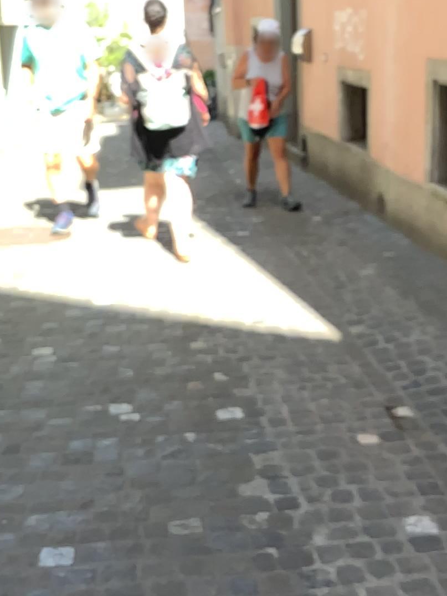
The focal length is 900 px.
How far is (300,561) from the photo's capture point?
2495mm

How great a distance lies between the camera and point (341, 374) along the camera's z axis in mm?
3806

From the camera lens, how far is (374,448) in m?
3.14

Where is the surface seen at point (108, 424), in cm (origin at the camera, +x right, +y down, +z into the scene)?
(-41, 46, 335)

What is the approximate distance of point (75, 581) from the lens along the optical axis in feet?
7.87

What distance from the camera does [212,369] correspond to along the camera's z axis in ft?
12.7

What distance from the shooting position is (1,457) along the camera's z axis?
308cm

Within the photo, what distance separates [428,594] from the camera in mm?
2351

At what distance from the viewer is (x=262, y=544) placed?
2.57 metres

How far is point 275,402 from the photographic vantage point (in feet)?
11.6
